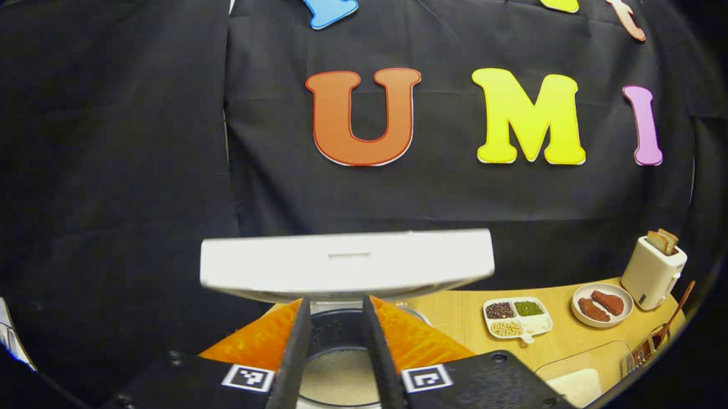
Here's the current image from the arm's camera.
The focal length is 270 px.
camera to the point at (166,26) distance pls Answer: 0.408 m
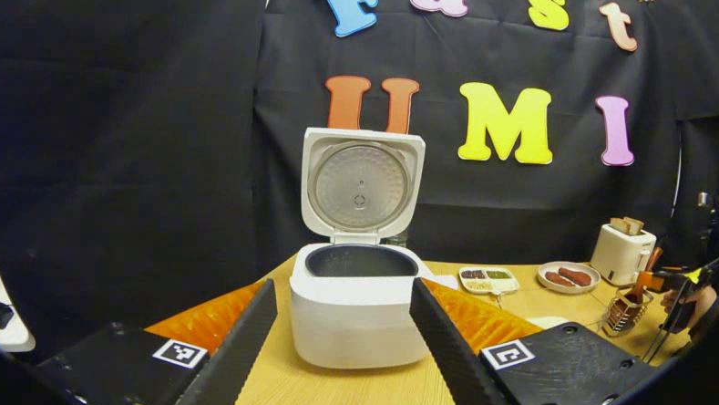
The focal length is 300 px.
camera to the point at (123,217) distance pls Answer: 0.550 m
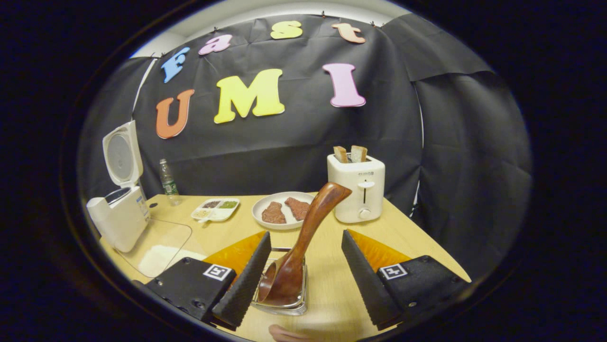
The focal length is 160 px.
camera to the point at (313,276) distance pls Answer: 0.198 m
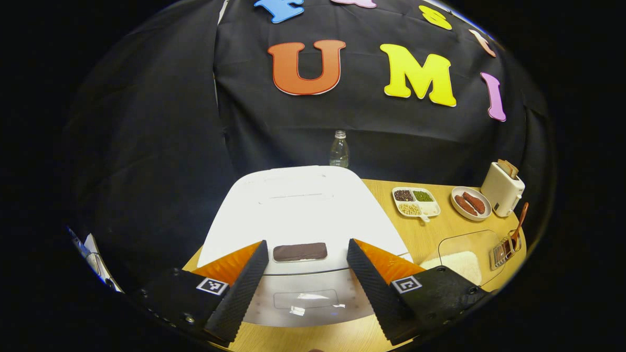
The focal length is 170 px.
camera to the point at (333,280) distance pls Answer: 0.126 m
